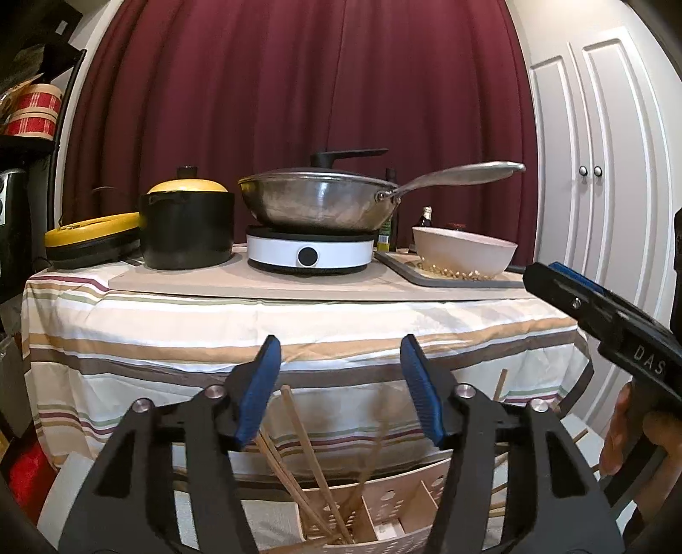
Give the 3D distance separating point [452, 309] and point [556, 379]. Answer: ~33.2 cm
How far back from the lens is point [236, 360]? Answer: ~29.6 cm
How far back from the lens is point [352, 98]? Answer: ~69.8 cm
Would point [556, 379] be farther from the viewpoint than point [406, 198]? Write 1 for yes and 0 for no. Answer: 0
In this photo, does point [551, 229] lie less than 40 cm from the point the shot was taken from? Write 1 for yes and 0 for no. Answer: 0
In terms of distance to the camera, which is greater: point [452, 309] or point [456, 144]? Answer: Point [456, 144]
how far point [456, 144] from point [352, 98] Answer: ~39.8 cm
